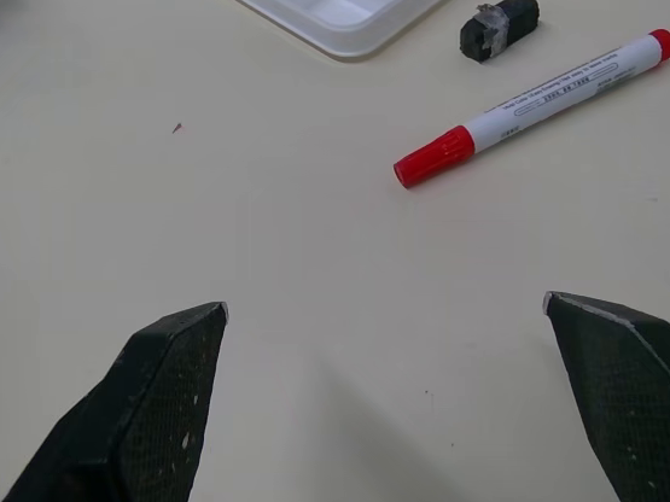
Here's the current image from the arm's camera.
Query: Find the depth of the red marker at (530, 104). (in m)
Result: approximately 0.201 m
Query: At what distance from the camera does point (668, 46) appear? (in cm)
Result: approximately 20.3 cm
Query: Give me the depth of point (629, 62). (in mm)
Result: approximately 203 mm
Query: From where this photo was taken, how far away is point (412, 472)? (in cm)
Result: approximately 13.8 cm
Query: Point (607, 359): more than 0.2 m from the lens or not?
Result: no
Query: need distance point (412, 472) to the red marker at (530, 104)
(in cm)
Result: approximately 15.5 cm
